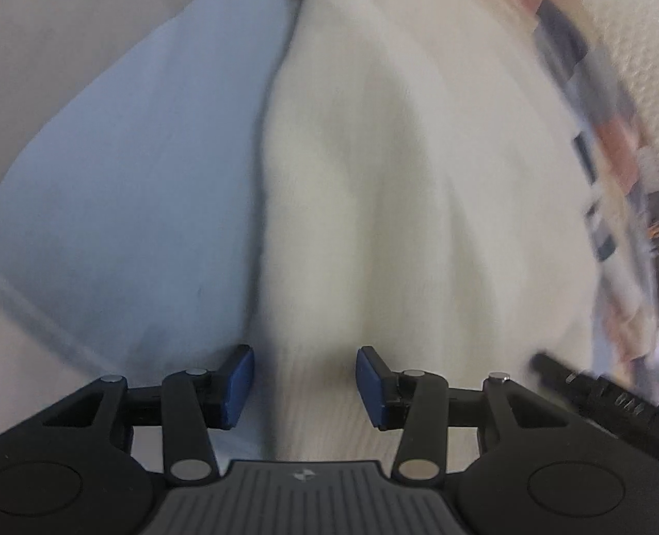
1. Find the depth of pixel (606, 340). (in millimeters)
roughly 503 mm
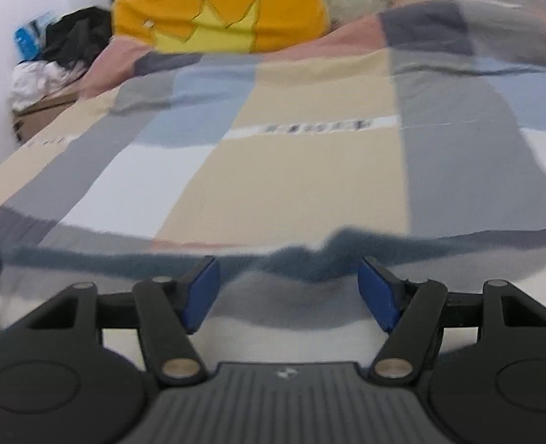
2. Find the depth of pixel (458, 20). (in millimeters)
roughly 551 mm
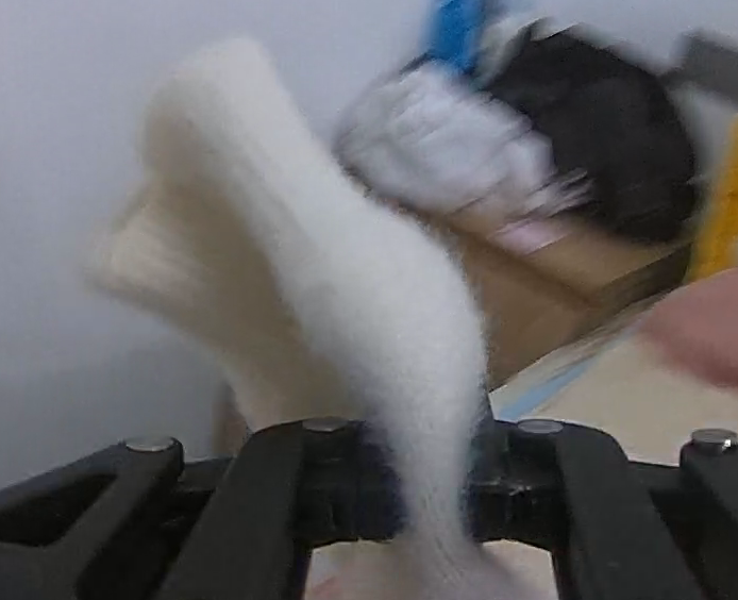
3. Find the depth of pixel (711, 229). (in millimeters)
roughly 942 mm
